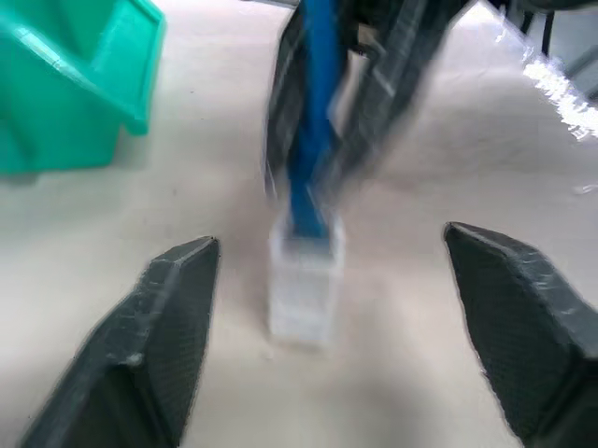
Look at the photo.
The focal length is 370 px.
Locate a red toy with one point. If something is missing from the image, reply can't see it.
can't see it
At which pixel can you see the white coupler, and how far away, in inches? If something is missing from the image, reply can't see it.
[306, 283], 4.2 inches
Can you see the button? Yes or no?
no
